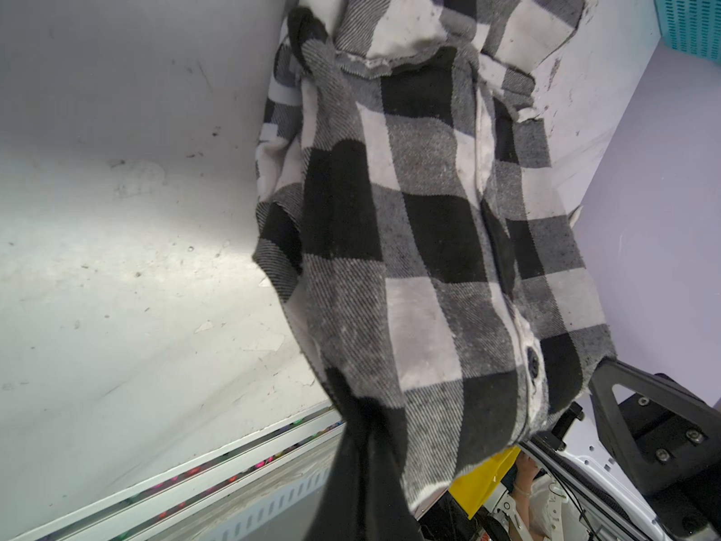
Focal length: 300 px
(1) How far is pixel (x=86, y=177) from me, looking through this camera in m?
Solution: 0.116 metres
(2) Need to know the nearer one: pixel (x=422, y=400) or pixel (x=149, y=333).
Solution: Pixel (x=422, y=400)
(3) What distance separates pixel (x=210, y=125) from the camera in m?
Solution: 0.134 metres
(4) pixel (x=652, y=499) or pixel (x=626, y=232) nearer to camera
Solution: Pixel (x=652, y=499)
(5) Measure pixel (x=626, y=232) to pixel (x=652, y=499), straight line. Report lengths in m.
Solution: 0.546 metres
